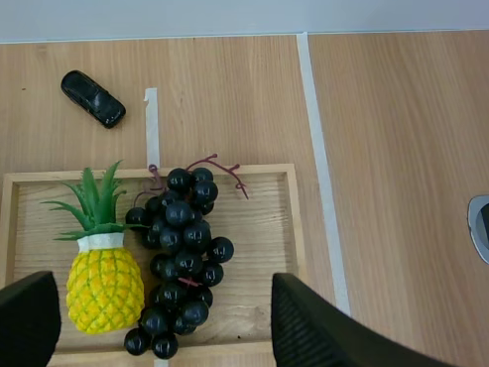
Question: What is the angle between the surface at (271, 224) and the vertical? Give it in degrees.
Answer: 90

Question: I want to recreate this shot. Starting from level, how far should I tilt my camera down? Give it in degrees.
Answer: 74

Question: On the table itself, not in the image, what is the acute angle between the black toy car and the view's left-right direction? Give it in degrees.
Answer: 36

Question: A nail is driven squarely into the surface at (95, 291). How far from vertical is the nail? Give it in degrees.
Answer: 5

